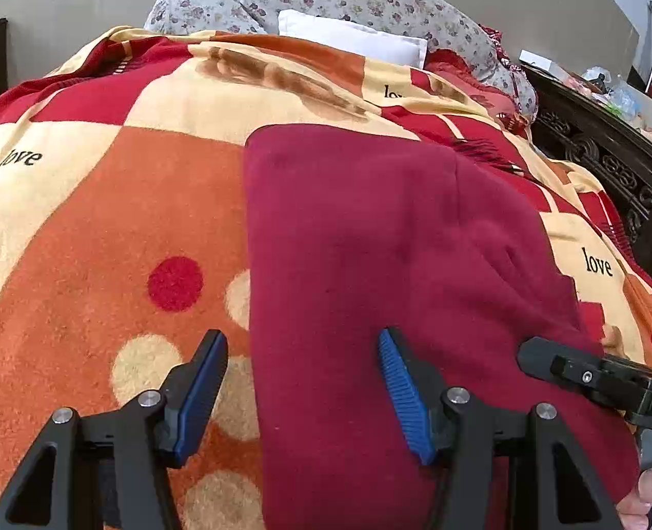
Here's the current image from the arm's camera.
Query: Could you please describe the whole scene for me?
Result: A maroon piece of fabric lies on a bed covered with an orange, red and cream blanket that has the word "love" printed on it. Black gripper jaws with blue pads reach in from the bottom and right edges, and part of a hand is visible at the lower right. Pillows or cushions sit at the far end of the bed, with a dark carved piece of furniture holding assorted items to the right.
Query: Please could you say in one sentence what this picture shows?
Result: The picture shows black grippers with blue pads over a maroon cloth item laid out on a bed with a colourful patterned blanket.
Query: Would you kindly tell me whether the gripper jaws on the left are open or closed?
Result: They are open.
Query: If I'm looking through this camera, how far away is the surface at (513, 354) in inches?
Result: 4.8 inches
